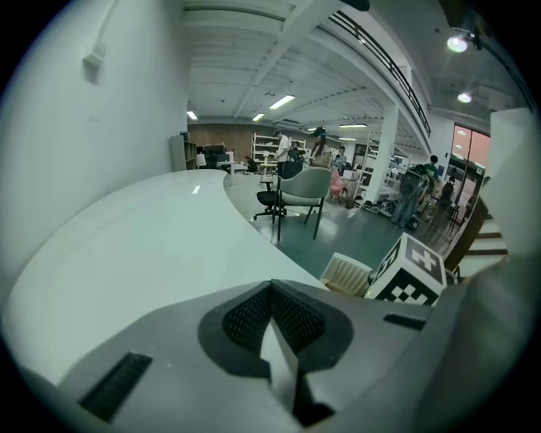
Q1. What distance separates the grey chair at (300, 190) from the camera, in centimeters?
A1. Approximately 104.6 centimeters.

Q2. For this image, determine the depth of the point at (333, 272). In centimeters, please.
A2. Approximately 26.1 centimeters.

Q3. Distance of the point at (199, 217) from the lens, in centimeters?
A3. Approximately 21.7 centimeters.

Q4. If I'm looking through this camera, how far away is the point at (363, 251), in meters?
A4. Approximately 1.247 meters.

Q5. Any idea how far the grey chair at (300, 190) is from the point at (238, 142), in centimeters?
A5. Approximately 517.0 centimeters.

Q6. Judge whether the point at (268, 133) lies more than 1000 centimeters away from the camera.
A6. No.

